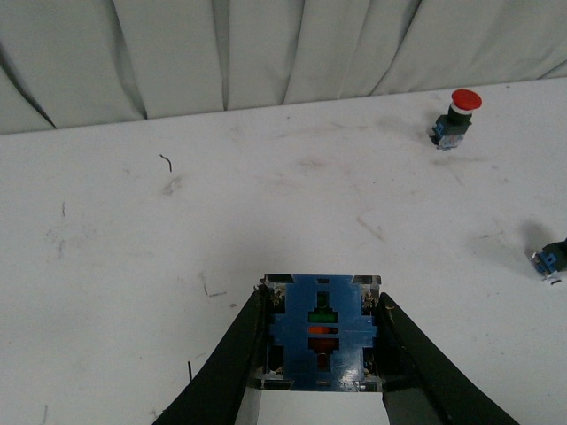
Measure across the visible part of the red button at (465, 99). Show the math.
Physical span ≈ 3.4 cm
Opposite edges: (453, 99), (481, 99)
Span in the image = 481 - 453 = 28 px
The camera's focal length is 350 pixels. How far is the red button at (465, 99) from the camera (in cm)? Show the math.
Depth = focal length * physical span / span in the image = 350 * 3.4 / 28 = 42.5 cm
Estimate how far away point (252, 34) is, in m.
0.399
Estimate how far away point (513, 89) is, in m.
0.576
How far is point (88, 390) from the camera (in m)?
0.286
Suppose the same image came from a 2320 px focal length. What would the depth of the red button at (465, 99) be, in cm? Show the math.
Depth = focal length * physical span / span in the image = 2320 * 3.4 / 28 = 281.7 cm
